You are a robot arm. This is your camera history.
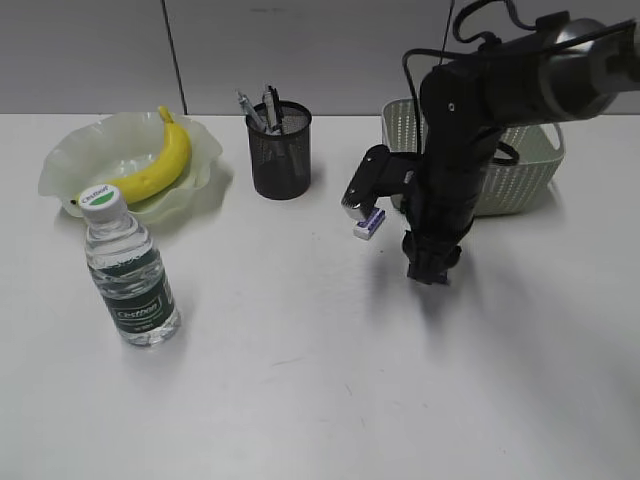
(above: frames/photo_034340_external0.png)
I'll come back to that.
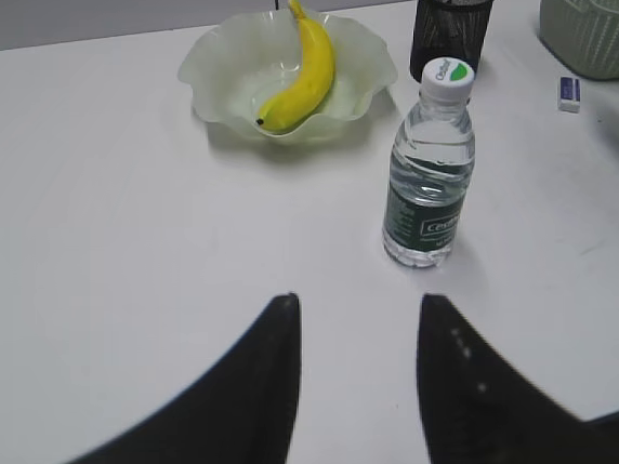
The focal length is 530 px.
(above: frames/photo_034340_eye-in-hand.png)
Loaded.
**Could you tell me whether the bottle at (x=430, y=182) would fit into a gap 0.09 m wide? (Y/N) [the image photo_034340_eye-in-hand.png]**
Y

